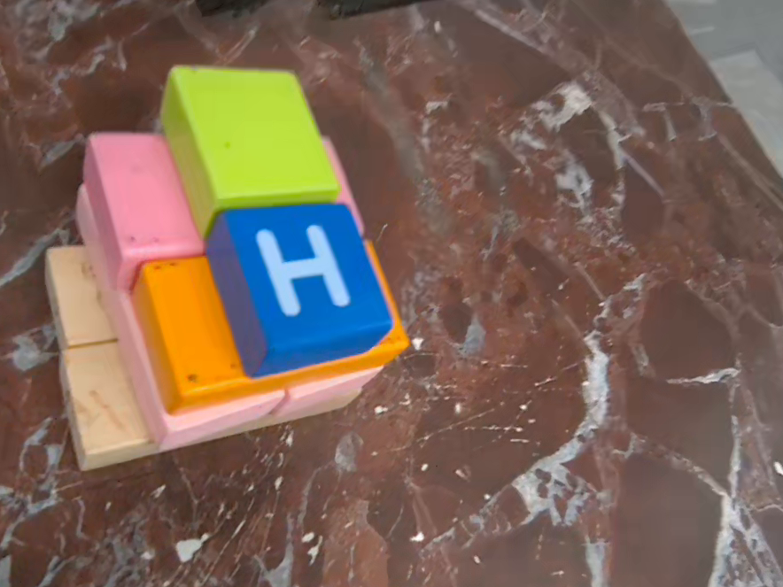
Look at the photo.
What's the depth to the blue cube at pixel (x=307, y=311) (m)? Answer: ~0.118m
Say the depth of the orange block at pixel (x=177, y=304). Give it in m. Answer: ~0.122m
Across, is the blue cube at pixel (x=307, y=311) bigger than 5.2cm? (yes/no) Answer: no
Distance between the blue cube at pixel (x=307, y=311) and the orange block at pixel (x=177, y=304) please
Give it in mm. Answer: ~28mm
